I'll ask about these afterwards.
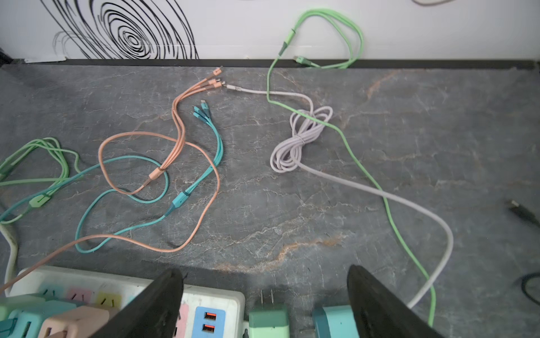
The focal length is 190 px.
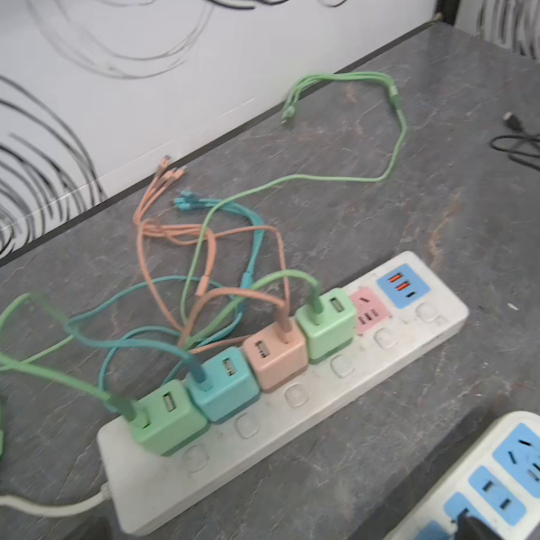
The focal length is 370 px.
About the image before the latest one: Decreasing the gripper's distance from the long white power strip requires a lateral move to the left.
